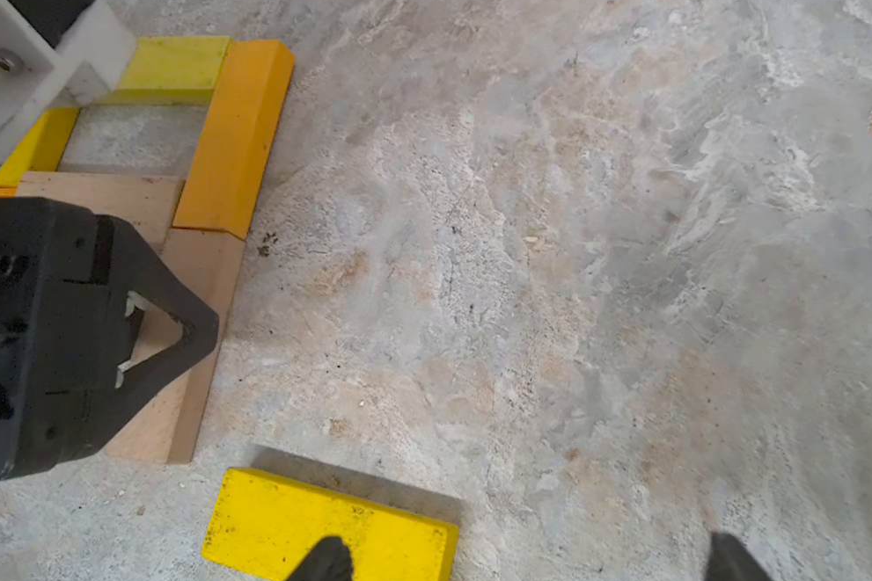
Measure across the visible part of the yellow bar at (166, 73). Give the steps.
Physical size: about 3.3 cm
Edges: (166, 37), (166, 105)
Apparent size = 105 - 37 = 68 px
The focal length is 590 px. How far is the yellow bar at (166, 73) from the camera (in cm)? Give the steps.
Depth = focal length * physical size / apparent size = 590 * 3.3 / 68 = 28.6 cm
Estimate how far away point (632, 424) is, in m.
0.218
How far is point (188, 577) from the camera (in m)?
0.232
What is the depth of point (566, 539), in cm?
21.0
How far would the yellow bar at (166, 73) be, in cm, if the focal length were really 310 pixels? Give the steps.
Depth = focal length * physical size / apparent size = 310 * 3.3 / 68 = 15.0 cm
